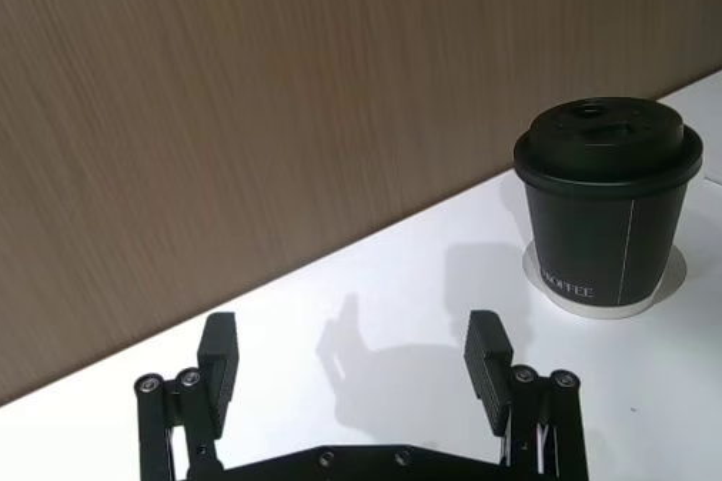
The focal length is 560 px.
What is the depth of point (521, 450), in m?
0.133
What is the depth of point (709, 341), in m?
0.286
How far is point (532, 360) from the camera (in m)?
0.300
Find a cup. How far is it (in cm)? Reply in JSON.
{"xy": [605, 213], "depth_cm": 26.9}
